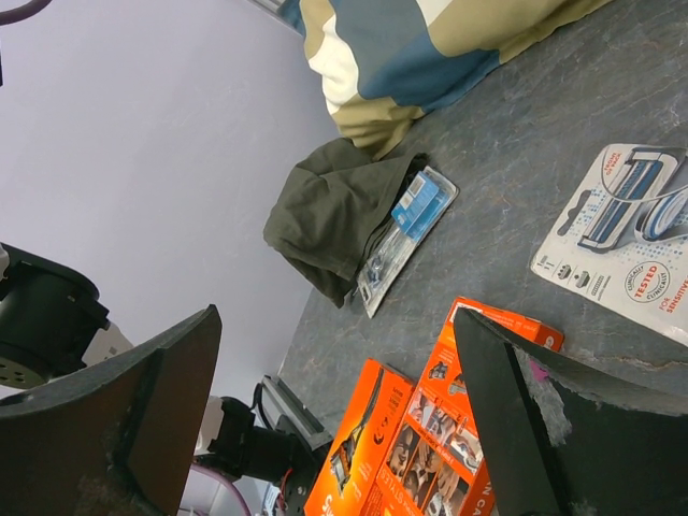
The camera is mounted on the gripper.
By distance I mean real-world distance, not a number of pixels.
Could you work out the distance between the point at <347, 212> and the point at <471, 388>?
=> 49cm.
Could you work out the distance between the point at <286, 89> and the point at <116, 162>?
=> 37cm.
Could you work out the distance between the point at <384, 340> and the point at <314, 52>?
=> 54cm.
